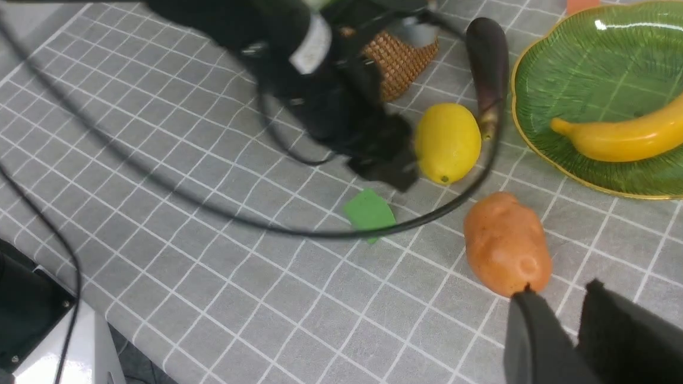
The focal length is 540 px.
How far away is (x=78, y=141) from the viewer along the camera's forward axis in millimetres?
742

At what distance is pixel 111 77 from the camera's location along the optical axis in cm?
80.8

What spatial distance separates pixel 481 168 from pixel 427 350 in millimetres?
200

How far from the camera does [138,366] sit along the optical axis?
1402 millimetres

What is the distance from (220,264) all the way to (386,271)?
0.591 ft

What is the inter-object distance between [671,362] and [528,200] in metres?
0.462

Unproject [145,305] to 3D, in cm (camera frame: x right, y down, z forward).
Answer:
(-20.5, 11.9, 56.6)

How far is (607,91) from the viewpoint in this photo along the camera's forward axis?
574mm

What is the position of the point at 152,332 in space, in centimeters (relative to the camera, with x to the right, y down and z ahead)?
(-19.0, 14.1, 54.6)

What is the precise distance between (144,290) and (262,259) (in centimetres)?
13.2

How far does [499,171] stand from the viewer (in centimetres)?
55.1

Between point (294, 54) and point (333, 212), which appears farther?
point (333, 212)

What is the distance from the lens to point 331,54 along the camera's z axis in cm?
32.2

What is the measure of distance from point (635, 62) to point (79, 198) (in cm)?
66.8

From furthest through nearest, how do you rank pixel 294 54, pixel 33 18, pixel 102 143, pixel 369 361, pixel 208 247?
pixel 33 18 > pixel 102 143 > pixel 208 247 > pixel 369 361 > pixel 294 54

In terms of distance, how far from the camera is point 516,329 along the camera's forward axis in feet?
0.312

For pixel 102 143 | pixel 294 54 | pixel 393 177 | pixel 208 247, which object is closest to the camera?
pixel 294 54

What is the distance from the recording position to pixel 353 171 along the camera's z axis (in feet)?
1.286

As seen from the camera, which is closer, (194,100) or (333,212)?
(333,212)

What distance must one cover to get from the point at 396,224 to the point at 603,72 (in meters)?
0.287

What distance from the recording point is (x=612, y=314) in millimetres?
96

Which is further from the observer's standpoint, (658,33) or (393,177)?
(658,33)

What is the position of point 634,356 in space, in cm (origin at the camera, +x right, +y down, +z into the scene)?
(4.7, 2.6, 8.5)
